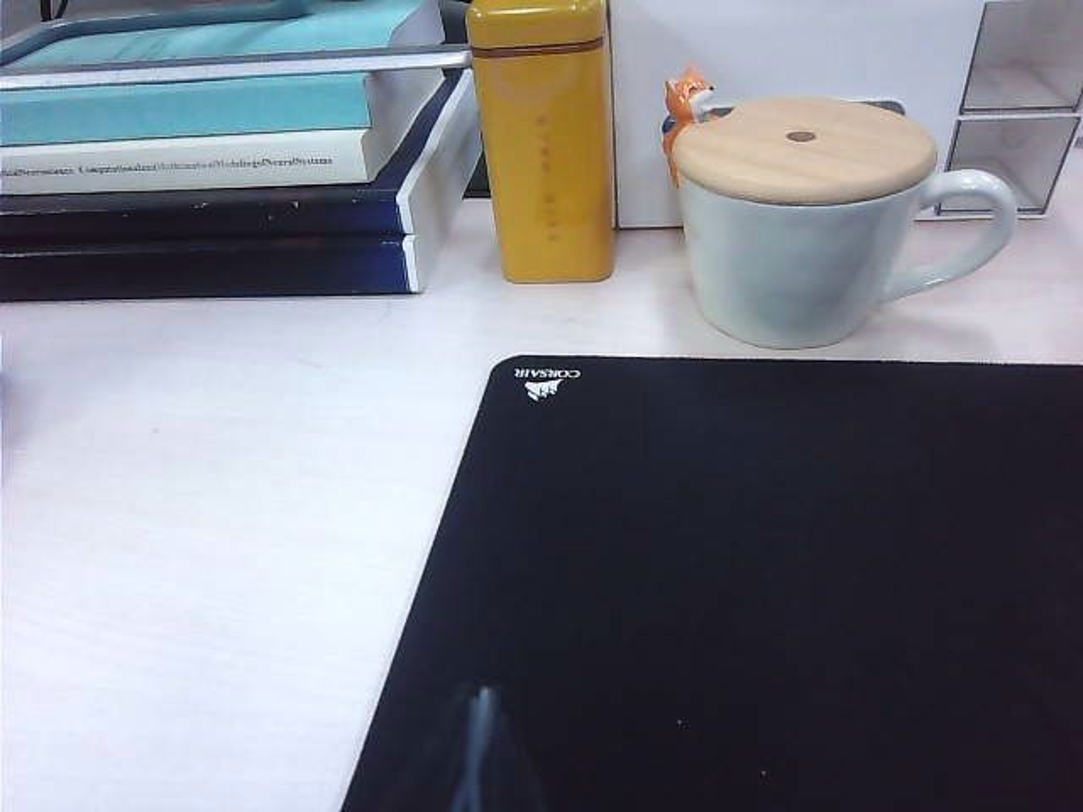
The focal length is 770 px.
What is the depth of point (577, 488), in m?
0.28
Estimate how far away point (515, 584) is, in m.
0.25
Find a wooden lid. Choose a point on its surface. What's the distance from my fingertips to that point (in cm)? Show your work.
Where the fingertips would meet: at (479, 702), depth ~ 9.6 cm
Wooden lid: at (780, 151), depth ~ 31.4 cm
Forward = object depth - fingertip depth = 31.4 - 9.6 = 21.8 cm
Right of the fingertips ~ 10.2 cm
Down from the fingertips ~ -14.0 cm
Straight-line distance = sqrt(forward**2 + right**2 + down**2) = sqrt(21.8**2 + 10.2**2 + (-14.0)**2) = 27.8 cm
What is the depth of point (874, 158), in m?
0.30
